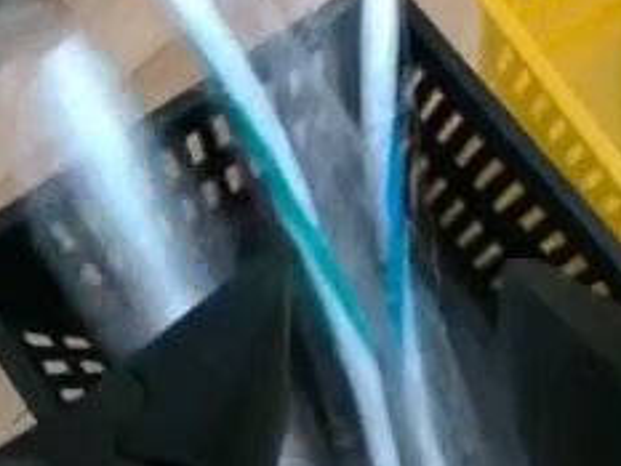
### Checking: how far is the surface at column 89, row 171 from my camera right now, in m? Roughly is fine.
Estimated at 0.16 m.

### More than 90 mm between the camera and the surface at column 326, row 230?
Yes.

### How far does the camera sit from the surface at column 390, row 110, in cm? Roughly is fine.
Looks like 18 cm.

